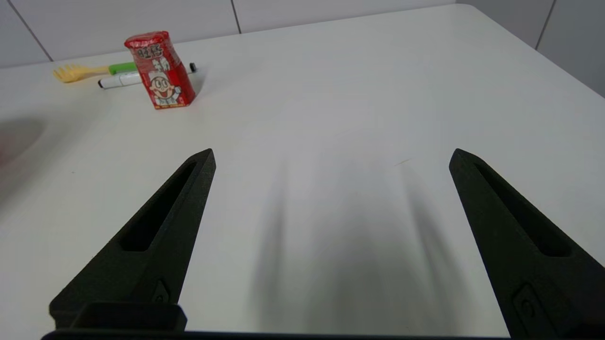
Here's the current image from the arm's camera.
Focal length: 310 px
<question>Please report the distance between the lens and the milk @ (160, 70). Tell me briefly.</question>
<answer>Roughly 359 mm.</answer>
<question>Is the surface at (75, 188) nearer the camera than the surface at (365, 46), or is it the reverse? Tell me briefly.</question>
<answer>The nearer one is the surface at (75, 188).</answer>
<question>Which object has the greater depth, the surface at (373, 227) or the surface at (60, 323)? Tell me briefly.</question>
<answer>That would be the surface at (373, 227).</answer>
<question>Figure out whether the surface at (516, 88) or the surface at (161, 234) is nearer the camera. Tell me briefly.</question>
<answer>the surface at (161, 234)</answer>
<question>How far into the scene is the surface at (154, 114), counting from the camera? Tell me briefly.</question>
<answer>It's roughly 391 mm from the lens.</answer>
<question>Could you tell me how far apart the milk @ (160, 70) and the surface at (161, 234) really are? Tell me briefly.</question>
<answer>I get 326 mm.</answer>
